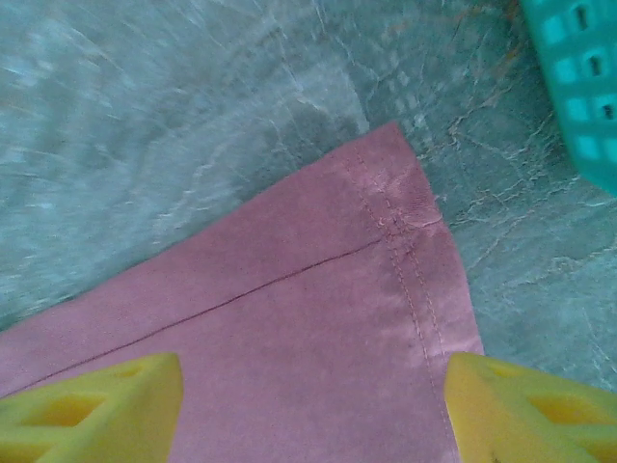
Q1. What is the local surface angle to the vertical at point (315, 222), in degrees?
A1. 89 degrees

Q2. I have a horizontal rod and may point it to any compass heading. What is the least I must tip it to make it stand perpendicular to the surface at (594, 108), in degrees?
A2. 11 degrees

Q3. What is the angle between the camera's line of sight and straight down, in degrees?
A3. 12 degrees

